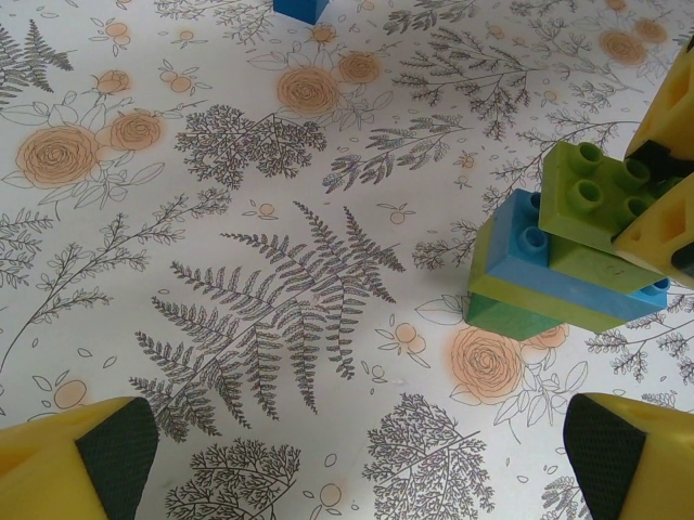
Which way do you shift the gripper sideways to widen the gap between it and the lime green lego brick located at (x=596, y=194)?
Left.
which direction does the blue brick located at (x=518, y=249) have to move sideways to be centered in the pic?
Left.
